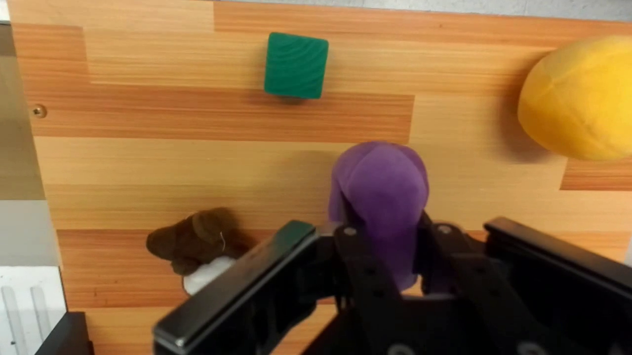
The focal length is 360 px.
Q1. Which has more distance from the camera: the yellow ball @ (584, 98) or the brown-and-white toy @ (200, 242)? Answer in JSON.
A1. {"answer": "brown-and-white toy"}

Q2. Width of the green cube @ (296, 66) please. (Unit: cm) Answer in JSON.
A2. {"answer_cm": 3}

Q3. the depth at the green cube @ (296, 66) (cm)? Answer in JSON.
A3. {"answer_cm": 18}

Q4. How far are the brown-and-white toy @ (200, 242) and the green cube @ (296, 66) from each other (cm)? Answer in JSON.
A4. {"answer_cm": 12}

